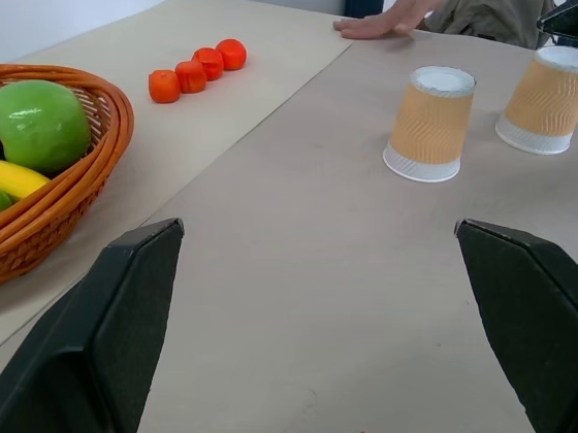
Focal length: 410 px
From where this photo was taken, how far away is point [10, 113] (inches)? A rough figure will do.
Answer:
12in
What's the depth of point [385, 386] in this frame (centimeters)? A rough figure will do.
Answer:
23cm
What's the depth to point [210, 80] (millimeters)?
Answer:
515mm
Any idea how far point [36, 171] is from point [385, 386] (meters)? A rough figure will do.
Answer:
0.30m
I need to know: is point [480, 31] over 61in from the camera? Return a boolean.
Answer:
false
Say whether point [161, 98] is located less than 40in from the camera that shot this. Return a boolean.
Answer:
true
